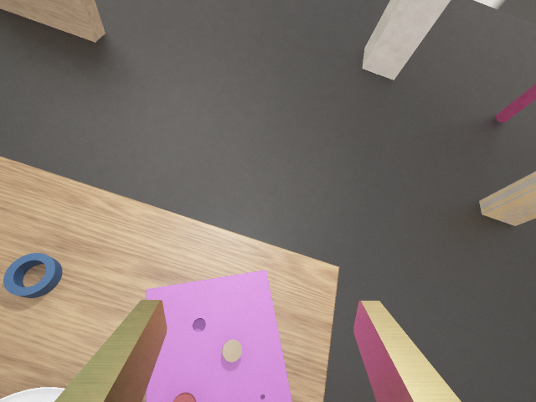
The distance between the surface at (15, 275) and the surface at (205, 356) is 24.8 centimeters.
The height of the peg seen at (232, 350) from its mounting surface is 0.9 centimeters.
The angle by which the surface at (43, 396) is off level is 25 deg.
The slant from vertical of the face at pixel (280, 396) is 90 deg.
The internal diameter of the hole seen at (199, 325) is 1.4 centimeters.
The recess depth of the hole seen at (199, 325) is 1.1 centimeters.
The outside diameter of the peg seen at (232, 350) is 2.0 centimeters.
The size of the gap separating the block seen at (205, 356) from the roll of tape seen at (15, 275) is 11.9 centimeters.
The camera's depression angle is 59 deg.
